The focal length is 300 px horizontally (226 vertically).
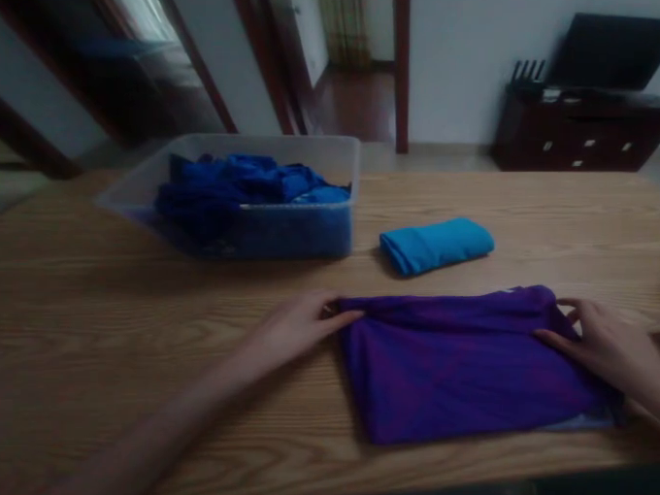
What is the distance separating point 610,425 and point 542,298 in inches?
8.02

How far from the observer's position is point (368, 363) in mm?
314

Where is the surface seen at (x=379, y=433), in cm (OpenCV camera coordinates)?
(4.2, 24.1, 26.0)

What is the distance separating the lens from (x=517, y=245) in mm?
469

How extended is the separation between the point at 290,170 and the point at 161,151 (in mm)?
188

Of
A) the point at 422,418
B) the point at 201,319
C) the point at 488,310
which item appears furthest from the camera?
the point at 201,319

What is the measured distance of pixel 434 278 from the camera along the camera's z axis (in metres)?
0.429

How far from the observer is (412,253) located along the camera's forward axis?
1.429ft

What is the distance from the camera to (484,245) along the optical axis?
0.454m

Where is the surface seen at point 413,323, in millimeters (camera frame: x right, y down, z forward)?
(96, 119, 335)

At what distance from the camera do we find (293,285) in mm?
481

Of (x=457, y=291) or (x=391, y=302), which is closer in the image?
(x=391, y=302)

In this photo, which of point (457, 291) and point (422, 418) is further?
point (457, 291)

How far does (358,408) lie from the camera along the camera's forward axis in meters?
0.284

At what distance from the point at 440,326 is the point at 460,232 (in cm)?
22.3

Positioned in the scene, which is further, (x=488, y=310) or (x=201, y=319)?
(x=201, y=319)

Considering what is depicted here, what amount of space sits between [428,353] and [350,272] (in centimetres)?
21.5

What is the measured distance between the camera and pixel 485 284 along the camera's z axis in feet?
1.296

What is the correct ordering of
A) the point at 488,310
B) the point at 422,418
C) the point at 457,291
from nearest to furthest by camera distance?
1. the point at 422,418
2. the point at 488,310
3. the point at 457,291

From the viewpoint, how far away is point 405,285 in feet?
1.396

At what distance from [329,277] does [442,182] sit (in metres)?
0.440

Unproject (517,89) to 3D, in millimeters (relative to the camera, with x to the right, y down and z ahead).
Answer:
(1194, -1368, 1895)

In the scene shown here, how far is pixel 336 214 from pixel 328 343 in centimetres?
21.7
